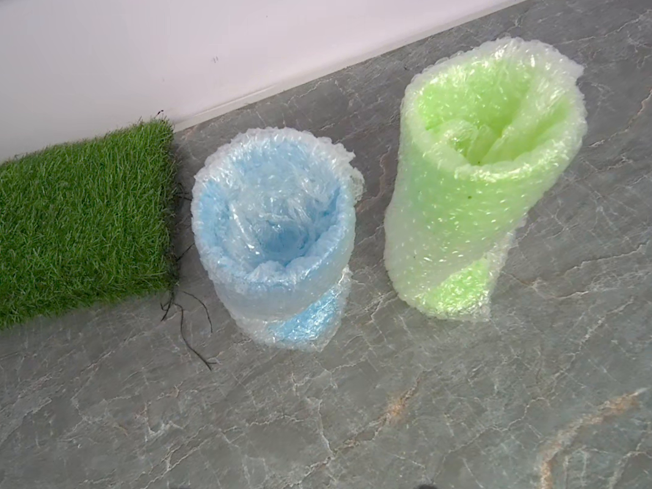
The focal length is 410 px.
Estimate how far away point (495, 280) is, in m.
0.35
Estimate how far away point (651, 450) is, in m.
0.30
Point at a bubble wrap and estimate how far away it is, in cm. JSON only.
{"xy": [492, 109], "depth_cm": 24.9}
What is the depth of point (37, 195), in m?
0.45
